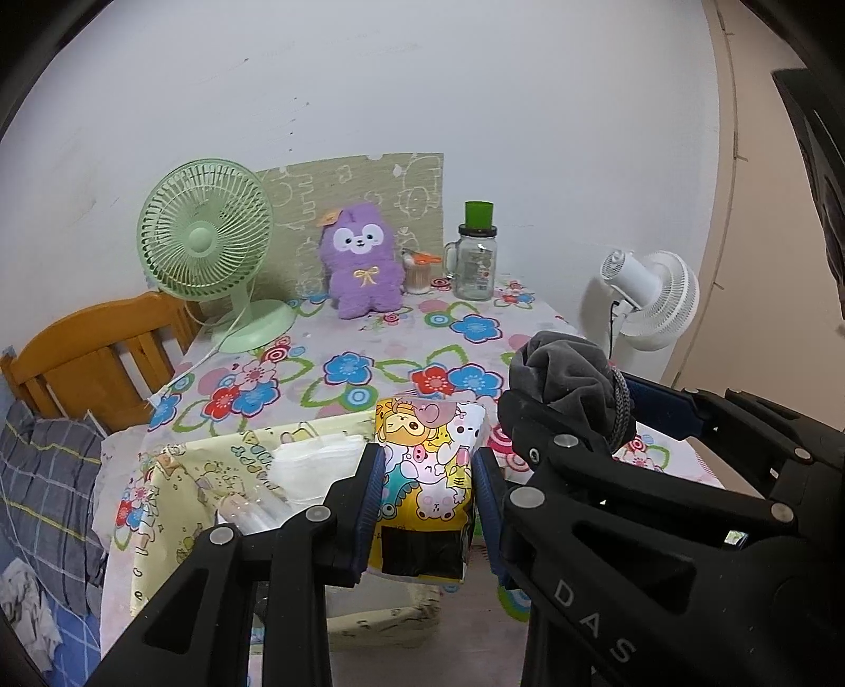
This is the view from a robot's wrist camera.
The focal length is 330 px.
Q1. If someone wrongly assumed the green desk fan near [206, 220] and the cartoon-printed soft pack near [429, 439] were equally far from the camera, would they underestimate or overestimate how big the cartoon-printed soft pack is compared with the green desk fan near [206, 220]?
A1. Overestimate.

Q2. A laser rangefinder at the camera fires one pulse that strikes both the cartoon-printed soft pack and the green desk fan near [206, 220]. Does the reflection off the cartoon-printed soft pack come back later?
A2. No.

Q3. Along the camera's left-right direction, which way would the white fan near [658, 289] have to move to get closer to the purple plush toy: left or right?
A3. Left.

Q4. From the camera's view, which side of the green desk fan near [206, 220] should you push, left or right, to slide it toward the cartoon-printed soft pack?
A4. Left.

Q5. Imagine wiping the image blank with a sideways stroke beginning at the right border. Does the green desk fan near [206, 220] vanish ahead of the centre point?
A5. No.

